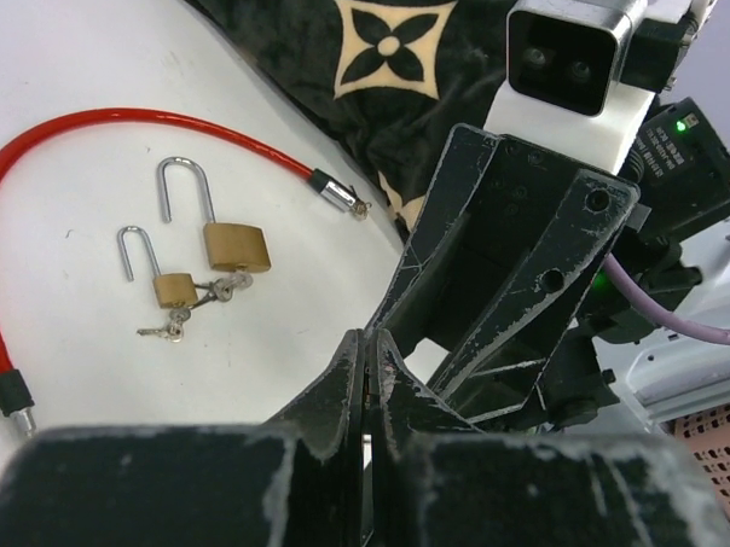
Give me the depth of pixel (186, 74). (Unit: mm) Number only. 540
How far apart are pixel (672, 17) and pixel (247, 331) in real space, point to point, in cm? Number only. 36.4
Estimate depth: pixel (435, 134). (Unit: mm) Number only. 528
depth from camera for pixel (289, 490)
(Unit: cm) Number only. 3.7
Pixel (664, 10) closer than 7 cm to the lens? Nope
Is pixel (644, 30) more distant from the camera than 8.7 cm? Yep
